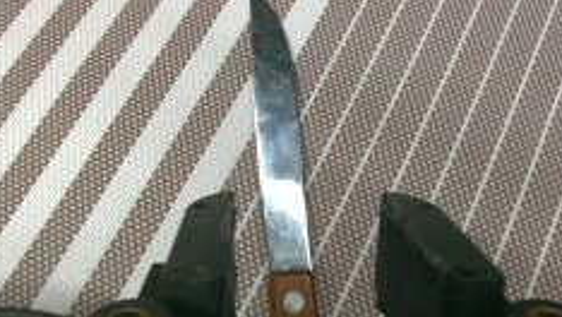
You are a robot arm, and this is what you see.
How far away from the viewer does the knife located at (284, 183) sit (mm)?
It's roughly 165mm from the lens.
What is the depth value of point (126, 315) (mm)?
About 68mm from the camera.
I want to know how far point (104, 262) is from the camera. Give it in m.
Maybe 0.16m.
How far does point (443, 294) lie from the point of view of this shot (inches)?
Around 3in.
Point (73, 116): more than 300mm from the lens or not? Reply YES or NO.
NO.
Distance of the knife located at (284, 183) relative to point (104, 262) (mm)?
Around 62mm.
